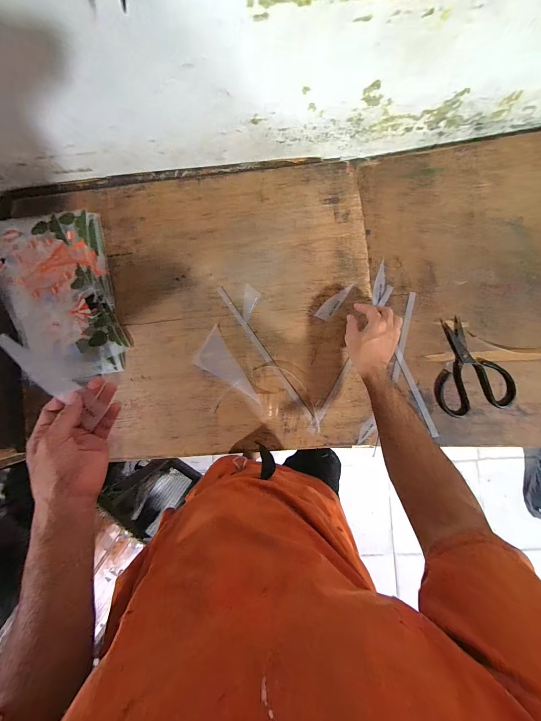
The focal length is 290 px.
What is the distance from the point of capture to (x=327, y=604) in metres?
0.24

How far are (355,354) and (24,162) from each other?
78.6 centimetres

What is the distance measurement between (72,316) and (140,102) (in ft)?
1.42

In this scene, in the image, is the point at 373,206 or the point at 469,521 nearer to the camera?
the point at 469,521

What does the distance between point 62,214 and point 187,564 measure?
756 millimetres

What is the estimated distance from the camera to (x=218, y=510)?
36.8 centimetres

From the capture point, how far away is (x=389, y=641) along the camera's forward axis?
0.21 metres

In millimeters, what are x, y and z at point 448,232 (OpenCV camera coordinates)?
(357, -256, 586)

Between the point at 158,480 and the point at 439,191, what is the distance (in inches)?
55.16

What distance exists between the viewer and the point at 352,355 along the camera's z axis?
507 mm

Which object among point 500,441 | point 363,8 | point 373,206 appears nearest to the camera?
point 363,8

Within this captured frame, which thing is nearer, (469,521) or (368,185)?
(469,521)

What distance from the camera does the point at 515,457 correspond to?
1.31m

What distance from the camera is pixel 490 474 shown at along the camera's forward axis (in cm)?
132.7

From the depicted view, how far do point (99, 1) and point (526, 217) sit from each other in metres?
0.76

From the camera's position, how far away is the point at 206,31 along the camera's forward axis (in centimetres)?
40.7

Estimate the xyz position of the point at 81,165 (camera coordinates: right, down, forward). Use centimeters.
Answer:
(-41.3, -42.8, 63.9)

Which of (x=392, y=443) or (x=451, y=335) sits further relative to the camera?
(x=451, y=335)

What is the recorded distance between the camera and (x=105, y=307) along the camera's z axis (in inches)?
25.18

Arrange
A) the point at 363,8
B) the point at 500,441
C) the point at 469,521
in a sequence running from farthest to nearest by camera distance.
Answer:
the point at 500,441 > the point at 363,8 > the point at 469,521

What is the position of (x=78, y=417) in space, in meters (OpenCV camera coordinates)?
(-0.236, 0.070, 0.359)

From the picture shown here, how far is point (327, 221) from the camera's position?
62.1cm

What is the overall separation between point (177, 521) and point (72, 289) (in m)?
0.55
